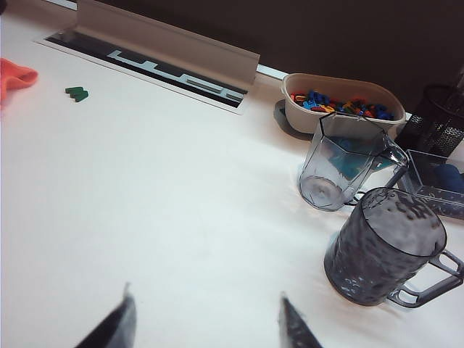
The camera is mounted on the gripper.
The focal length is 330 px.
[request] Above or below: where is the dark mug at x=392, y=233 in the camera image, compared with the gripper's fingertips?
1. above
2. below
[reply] 1.
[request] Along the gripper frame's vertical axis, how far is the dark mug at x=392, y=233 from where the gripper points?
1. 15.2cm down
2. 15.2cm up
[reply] 1.
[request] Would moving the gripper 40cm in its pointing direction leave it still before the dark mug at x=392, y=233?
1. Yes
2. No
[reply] 2.
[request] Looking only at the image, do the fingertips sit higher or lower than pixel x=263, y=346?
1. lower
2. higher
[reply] 2.
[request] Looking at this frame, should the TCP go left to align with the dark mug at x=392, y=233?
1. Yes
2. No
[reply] 2.
